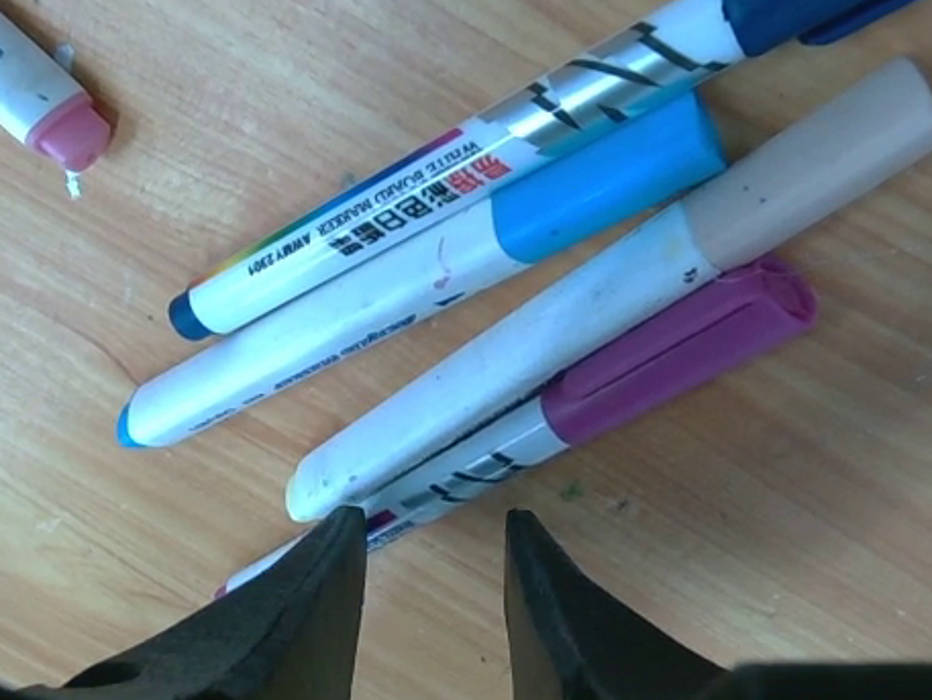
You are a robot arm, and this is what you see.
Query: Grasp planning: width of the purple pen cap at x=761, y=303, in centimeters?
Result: about 1.2 cm
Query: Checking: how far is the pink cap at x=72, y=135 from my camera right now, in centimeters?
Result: about 12.4 cm
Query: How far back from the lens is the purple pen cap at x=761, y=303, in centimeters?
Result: about 10.6 cm
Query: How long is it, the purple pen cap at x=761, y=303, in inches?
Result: about 1.7 in
